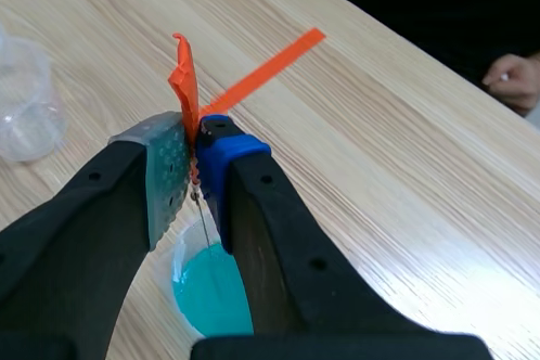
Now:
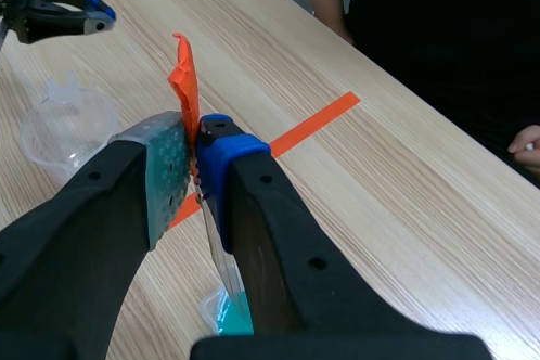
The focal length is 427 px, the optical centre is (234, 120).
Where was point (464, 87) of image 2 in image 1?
[437, 18]
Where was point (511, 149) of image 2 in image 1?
[485, 80]
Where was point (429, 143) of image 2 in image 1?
[403, 76]
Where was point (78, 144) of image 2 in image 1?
[14, 104]
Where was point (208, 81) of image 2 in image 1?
[159, 27]
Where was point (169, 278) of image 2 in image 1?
hidden
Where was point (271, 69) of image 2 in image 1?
[228, 10]
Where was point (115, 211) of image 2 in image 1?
on the gripper
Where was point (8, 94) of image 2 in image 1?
out of view
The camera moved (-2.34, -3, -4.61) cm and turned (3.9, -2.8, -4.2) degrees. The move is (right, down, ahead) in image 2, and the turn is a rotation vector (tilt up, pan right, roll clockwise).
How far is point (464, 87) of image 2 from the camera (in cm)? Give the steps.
In image 1: (437, 18)
Lens distortion: small
Corrected for the turn = (437, 18) rotated by (-3.9, 2.8, 4.2) degrees = (466, 62)
Disparity in y = 62 - 87 = -25 px
Pixels from centre = 62 - 120 = -58 px
Depth = (focal length * move down - pixels from centre * move ahead) / disparity = (427 * (-3) - (-58) * (-4.61)) / (-25) = (-1281 - 267.38) / (-25) = -1548.38 / (-25) = 61.9 cm
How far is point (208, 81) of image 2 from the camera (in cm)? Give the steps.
In image 1: (159, 27)
Lens distortion: small
Corrected for the turn = (159, 27) rotated by (-3.9, 2.8, 4.2) degrees = (187, 53)
Disparity in y = 53 - 81 = -28 px
Pixels from centre = 53 - 120 = -67 px
Depth = (focal length * move down - pixels from centre * move ahead) / disparity = (427 * (-3) - (-67) * (-4.61)) / (-28) = (-1281 - 308.87) / (-28) = -1589.87 / (-28) = 56.8 cm
